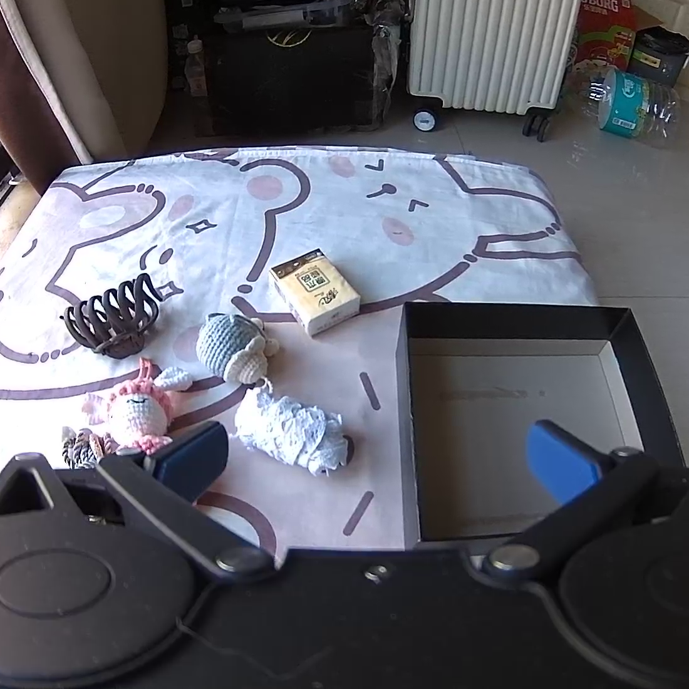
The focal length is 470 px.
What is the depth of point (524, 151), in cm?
97.5
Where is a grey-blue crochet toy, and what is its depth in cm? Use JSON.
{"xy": [233, 346], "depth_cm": 34.7}
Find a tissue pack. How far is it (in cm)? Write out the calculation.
Pixel: (314, 290)
Opposite edges: (290, 308), (341, 272)
Apparent size = √((341 - 290)² + (308 - 272)²) = 62 px
True size ≈ 5.8 cm
Distance from the camera = focal length · true size / apparent size = 470 · 5.8 / 62 = 44.0 cm
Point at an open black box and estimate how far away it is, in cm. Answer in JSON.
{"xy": [523, 323], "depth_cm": 37.4}
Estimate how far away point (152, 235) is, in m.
0.489
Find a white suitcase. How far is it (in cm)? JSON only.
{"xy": [498, 0], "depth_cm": 77.4}
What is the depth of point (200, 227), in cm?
50.0
